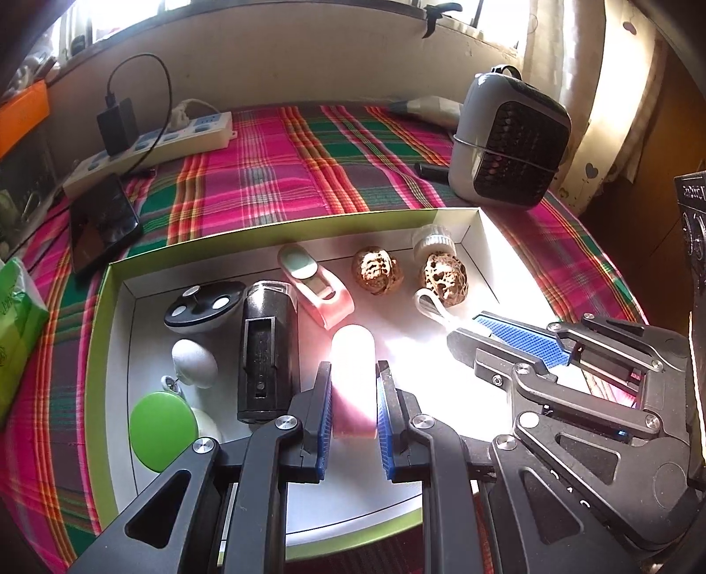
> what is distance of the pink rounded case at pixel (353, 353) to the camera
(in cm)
That's 11 cm.
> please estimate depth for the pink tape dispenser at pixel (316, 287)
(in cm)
Maybe 13 cm.
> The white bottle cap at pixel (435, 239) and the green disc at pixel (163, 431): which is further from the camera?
The white bottle cap is the farther one.
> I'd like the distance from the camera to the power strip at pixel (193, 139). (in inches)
Estimated at 9 in.
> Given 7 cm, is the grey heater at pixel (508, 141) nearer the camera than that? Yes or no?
No.
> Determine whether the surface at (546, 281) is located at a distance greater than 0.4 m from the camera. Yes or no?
No.
